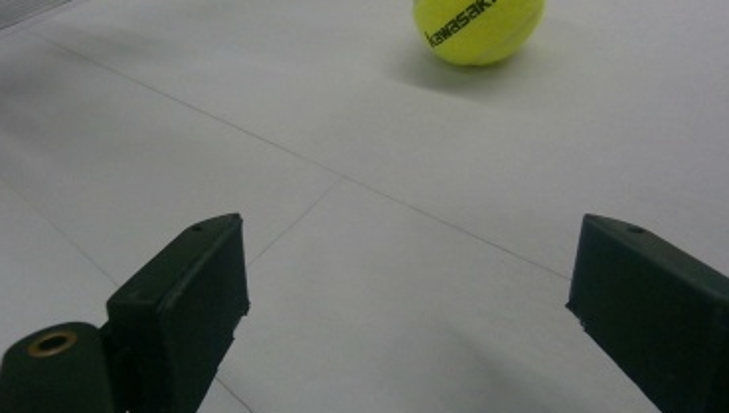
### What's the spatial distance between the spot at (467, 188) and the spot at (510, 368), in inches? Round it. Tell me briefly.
roughly 3 inches

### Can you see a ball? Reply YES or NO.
YES

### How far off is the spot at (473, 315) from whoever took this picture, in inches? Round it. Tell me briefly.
Looks like 5 inches.

